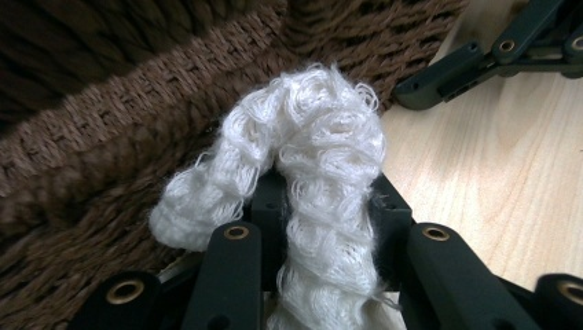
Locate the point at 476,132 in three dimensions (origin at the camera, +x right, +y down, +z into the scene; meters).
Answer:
(0.097, -0.017, 0.155)

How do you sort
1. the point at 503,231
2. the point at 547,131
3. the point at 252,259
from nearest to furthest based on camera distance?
the point at 252,259, the point at 503,231, the point at 547,131

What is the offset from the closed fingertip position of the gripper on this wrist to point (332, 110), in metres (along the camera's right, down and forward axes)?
(0.001, -0.022, -0.034)

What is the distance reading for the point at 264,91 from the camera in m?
0.080

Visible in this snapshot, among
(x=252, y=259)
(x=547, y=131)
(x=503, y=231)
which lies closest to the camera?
(x=252, y=259)

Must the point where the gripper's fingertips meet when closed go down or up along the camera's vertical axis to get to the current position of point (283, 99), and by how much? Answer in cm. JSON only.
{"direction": "up", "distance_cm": 2.5}

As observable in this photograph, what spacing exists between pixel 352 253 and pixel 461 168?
0.102 metres

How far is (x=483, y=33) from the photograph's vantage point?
0.602ft

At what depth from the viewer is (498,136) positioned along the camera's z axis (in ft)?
0.507

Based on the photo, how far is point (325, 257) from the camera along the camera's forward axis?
72 millimetres

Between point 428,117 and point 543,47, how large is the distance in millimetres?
54

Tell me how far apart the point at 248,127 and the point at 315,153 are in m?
0.020

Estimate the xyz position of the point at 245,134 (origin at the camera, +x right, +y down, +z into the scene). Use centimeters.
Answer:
(-1.3, -0.8, 8.1)

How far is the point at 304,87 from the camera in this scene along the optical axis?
0.080 m

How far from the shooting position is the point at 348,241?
0.075 m

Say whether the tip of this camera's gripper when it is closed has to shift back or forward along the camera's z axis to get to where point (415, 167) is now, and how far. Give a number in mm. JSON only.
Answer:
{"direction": "forward", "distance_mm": 33}

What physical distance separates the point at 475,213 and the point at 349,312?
9.6 cm

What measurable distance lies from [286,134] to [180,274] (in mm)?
43

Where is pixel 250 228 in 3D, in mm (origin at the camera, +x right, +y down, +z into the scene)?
(-10, 15, 72)

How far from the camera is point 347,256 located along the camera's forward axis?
0.239ft

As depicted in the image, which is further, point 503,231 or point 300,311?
point 503,231

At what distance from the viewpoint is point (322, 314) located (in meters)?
0.072

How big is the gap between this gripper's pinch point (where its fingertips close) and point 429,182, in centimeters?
6.4

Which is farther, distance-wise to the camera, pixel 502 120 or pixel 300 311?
pixel 502 120

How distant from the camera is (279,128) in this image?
81 millimetres

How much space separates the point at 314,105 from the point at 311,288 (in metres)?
0.047
